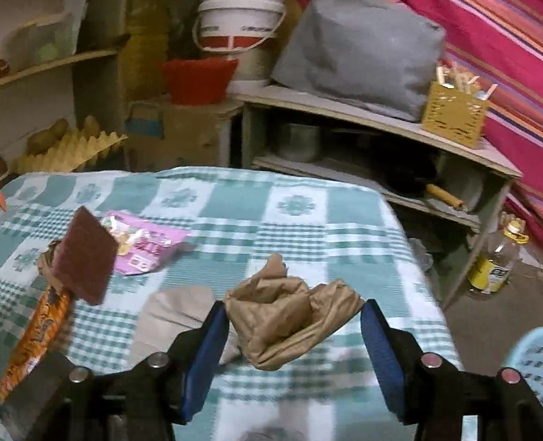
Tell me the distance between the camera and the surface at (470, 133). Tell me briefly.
55.2 cm, roughly.

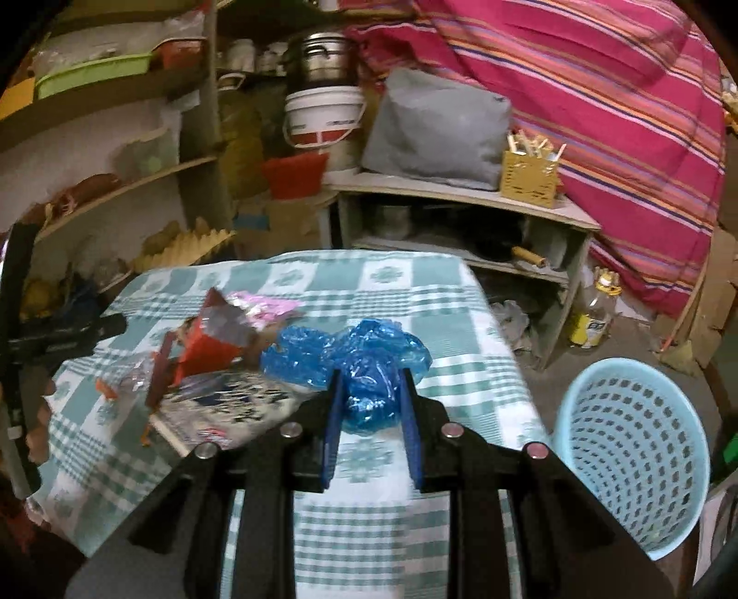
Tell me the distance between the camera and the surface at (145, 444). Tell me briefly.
19.1 cm, roughly.

